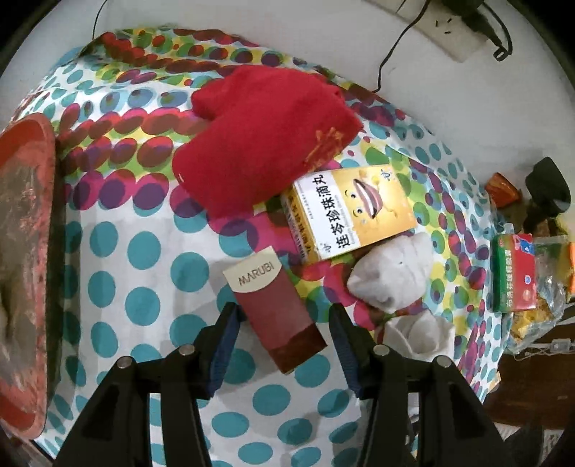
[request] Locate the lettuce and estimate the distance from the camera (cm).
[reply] The camera can't see the lettuce from here.
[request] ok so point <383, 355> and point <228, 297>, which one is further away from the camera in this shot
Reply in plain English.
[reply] Out of point <383, 355> and point <228, 297>, the one further from the camera is point <228, 297>.
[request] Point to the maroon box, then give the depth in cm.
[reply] <276, 305>, 10.5 centimetres
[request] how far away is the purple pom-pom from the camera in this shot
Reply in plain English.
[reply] I can't answer that: there isn't a purple pom-pom in the photo.
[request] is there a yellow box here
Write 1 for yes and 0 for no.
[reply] 1
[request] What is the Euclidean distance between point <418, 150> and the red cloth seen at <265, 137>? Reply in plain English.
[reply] Going straight from point <418, 150> to the red cloth seen at <265, 137> covers 21.0 centimetres.
